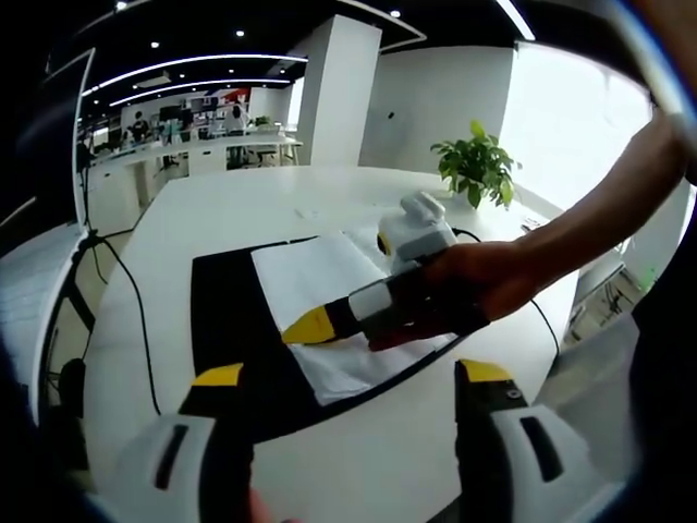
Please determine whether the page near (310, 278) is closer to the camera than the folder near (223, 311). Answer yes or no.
No.
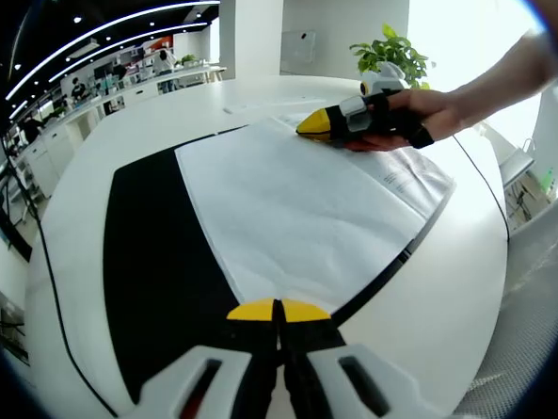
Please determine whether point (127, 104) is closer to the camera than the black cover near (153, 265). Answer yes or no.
No.
